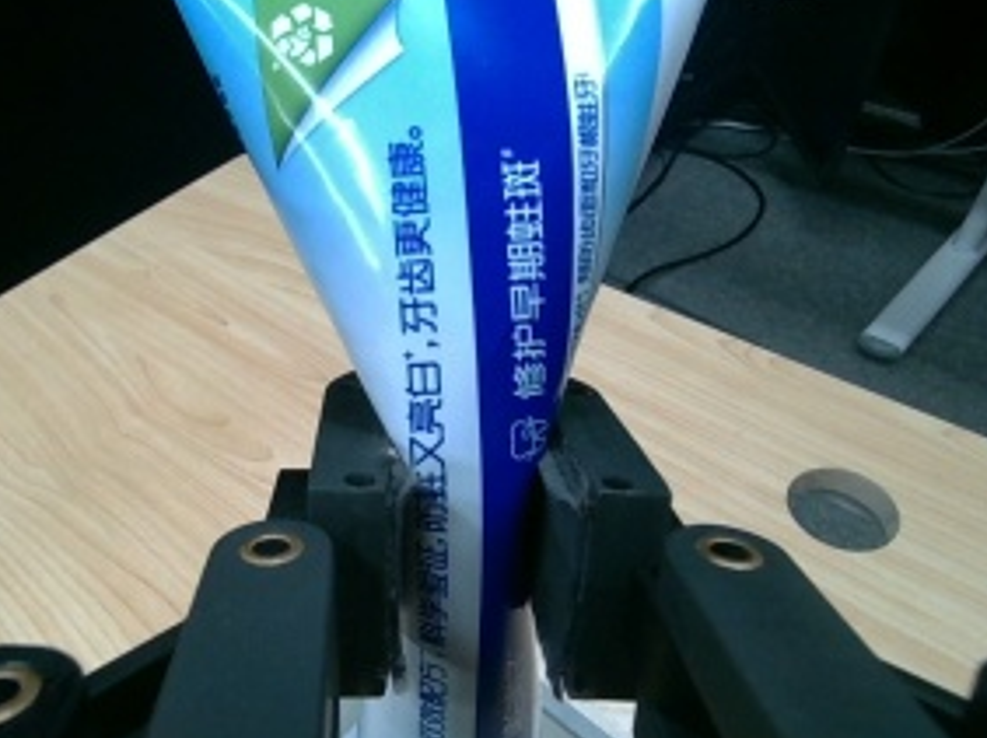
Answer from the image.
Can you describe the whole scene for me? A black two-fingered gripper is holding a blue and white tube with Chinese writing, which looks like toothpaste, above a light wood-grain desk. The desk has a round hole in it on the right. Behind it are a grey floor, some dark cables and a metal leg.
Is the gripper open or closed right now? It is closed around the blue and white tube.
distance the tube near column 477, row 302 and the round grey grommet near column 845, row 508 377 millimetres
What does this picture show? It shows a black gripper pinching a blue and white tube printed with Chinese characters over a wooden desk.
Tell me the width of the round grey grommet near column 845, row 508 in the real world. 50 millimetres
